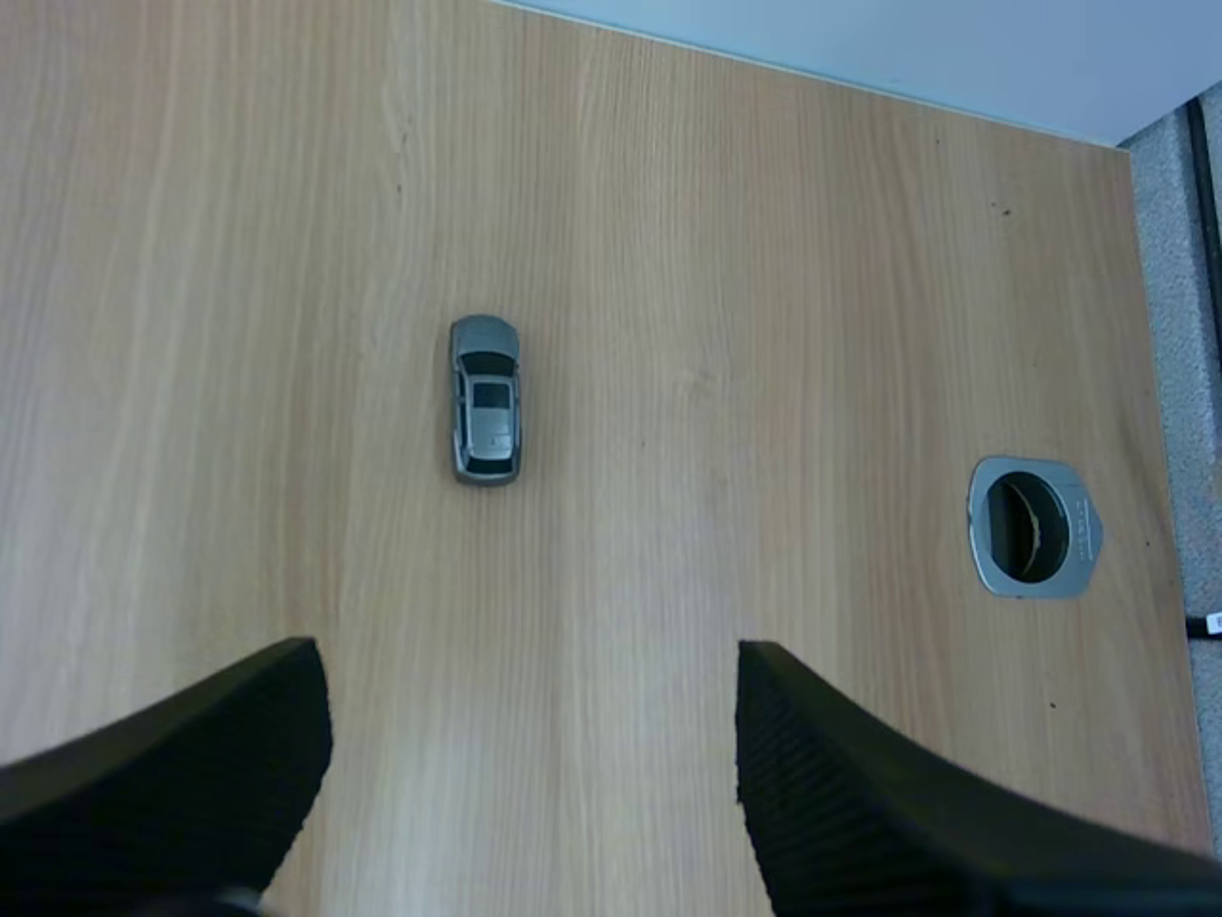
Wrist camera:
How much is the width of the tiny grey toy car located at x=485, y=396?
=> around 2.4 cm
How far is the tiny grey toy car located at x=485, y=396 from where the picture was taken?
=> around 27.7 cm
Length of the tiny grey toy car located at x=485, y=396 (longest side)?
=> around 6.7 cm
